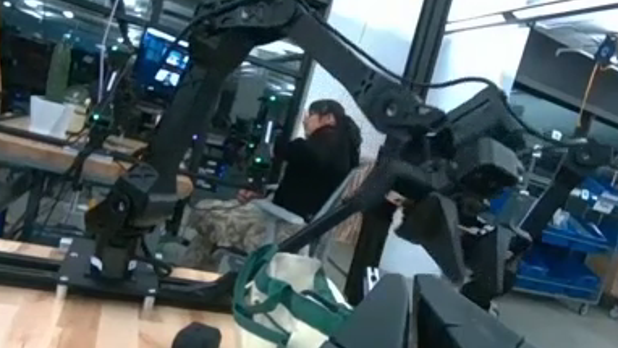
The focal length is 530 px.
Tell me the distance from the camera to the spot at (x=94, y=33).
The distance from the camera to the spot at (x=94, y=33) is 3.79 m.

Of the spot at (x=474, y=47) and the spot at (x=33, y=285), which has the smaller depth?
Depth-wise, of the spot at (x=474, y=47) and the spot at (x=33, y=285), the nearer is the spot at (x=33, y=285).

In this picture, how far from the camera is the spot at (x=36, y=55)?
From the lens, the spot at (x=36, y=55) is about 3.76 m away.

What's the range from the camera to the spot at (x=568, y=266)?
From where the picture was taken, the spot at (x=568, y=266) is about 4.01 m away.

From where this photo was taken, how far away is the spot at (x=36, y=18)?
Measured from the camera, the spot at (x=36, y=18) is 3.76 m away.

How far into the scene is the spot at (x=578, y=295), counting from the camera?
The photo places the spot at (x=578, y=295) at a depth of 4.05 m.

